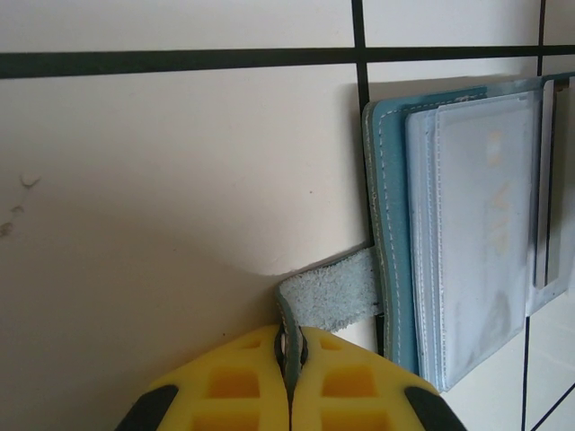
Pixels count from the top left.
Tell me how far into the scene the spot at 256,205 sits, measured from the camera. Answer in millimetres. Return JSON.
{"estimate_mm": 85}
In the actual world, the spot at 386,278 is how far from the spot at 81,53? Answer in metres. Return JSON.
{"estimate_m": 0.091}
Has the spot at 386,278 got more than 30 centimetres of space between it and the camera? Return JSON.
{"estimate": false}
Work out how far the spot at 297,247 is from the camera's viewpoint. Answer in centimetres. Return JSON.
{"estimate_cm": 9.3}
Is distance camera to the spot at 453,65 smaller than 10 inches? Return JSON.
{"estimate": true}
